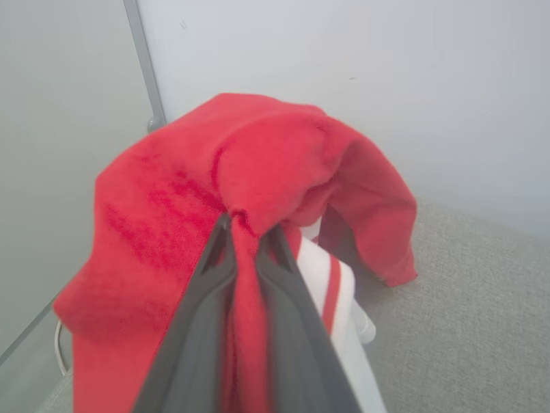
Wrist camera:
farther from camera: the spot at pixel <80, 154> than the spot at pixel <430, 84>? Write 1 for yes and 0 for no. 1
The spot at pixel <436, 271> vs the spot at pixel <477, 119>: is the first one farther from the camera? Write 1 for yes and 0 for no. 0
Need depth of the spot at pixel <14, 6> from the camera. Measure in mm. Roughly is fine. Around 395 mm
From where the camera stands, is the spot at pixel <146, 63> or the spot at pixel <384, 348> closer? The spot at pixel <384, 348>
